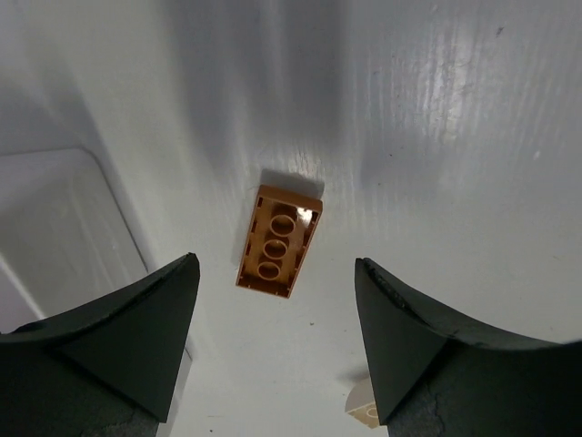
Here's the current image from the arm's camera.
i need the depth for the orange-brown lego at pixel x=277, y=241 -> 18.1 cm
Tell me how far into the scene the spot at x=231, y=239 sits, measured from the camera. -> 19.8 cm
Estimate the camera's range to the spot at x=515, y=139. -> 15.0 cm
